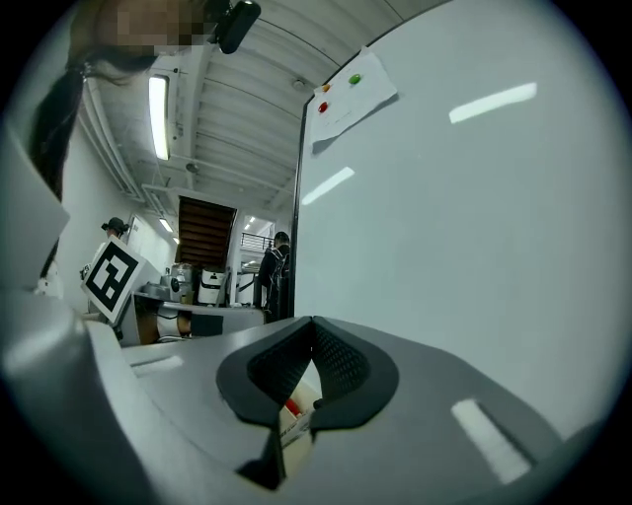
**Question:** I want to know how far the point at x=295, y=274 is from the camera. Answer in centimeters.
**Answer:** 24.8 centimeters

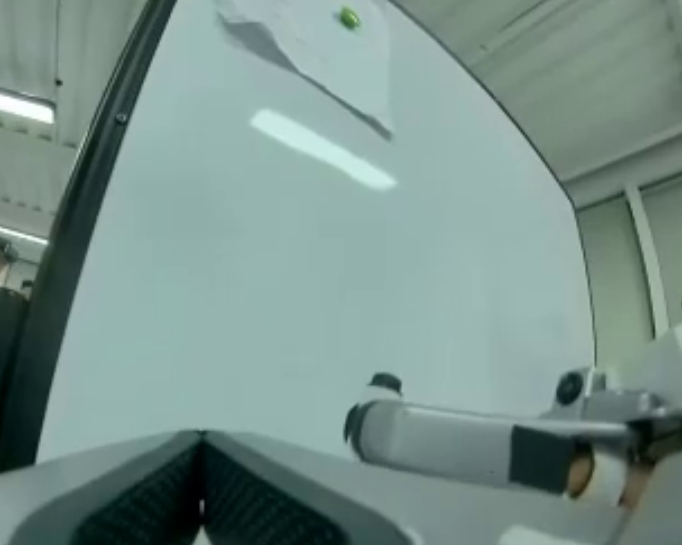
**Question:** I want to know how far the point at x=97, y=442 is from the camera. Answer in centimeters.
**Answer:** 11.3 centimeters

